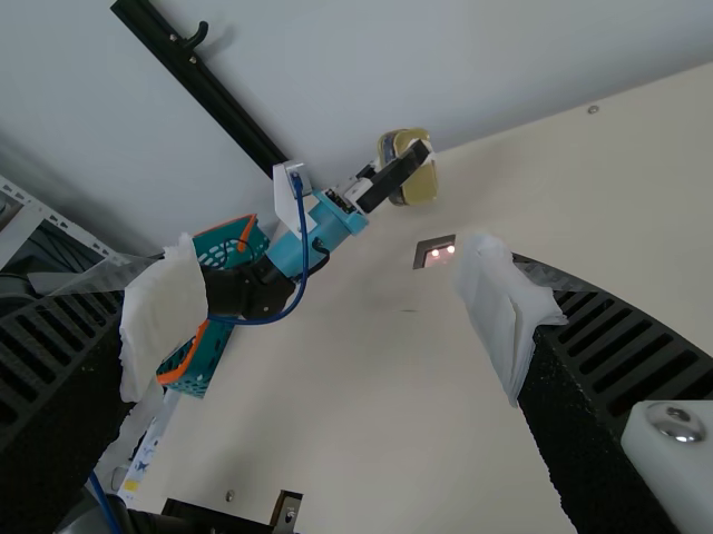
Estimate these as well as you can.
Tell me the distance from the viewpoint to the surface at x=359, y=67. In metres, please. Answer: ~0.727 meters.
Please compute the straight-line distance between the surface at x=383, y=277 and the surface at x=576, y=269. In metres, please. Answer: ~0.268 meters.
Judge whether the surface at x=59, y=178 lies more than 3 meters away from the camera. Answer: No.
